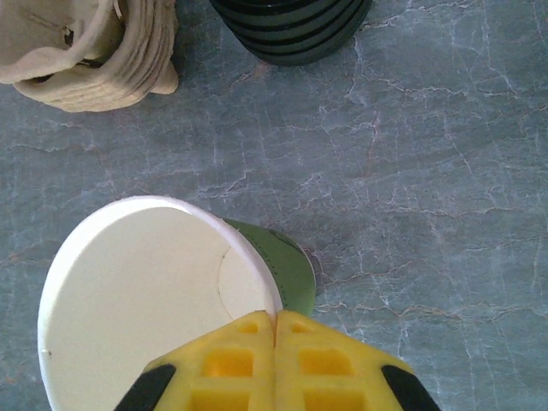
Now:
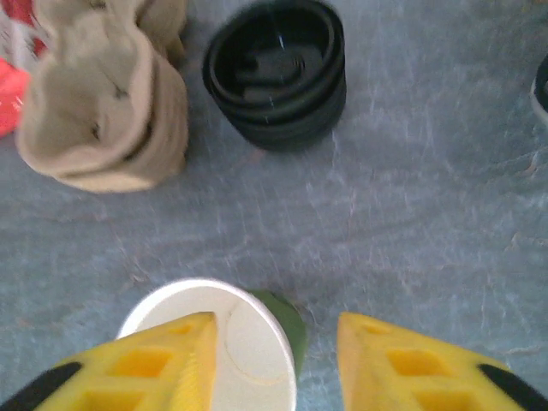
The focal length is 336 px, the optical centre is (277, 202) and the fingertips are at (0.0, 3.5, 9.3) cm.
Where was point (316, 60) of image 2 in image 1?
out of view
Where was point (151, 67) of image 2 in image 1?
out of view
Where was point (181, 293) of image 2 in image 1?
[144, 215]
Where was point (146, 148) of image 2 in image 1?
[119, 51]
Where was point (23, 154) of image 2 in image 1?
out of view
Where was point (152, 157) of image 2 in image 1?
[125, 62]
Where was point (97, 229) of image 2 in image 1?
[85, 160]
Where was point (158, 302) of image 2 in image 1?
[112, 222]
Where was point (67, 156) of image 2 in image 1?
[23, 59]
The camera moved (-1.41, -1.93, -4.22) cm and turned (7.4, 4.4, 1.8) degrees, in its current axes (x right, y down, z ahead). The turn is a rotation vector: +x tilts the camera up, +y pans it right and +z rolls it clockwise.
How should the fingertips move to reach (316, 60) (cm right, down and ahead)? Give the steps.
Same point in image 1: out of view, so can't triangulate
Depth ≈ 22.1 cm
Right of the camera = (x − centre x) × depth ÷ focal length = (316 − 277) × 22.1 ÷ 336 = 2.6 cm
Down from the camera = (y − centre y) × depth ÷ focal length = (60 − 202) × 22.1 ÷ 336 = -9.3 cm
From the fingertips = (right, down, depth) − fingertips = (2.6, -9.3, 22.1) − (0.0, 3.5, 9.3) = (2.6, -12.8, 12.8) cm
Would the fingertips close on that exact spot? no
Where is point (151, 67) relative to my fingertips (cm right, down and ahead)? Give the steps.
Same point in image 1: out of view, so can't triangulate
Depth ≈ 21.4 cm
Right of the camera = (x − centre x) × depth ÷ focal length = (151 − 277) × 21.4 ÷ 336 = -8.0 cm
Down from the camera = (y − centre y) × depth ÷ focal length = (67 − 202) × 21.4 ÷ 336 = -8.6 cm
From the fingertips = (right, down, depth) − fingertips = (-8.0, -8.6, 21.4) − (0.0, 3.5, 9.3) = (-8.0, -12.1, 12.1) cm
Would the fingertips close on that exact spot? no
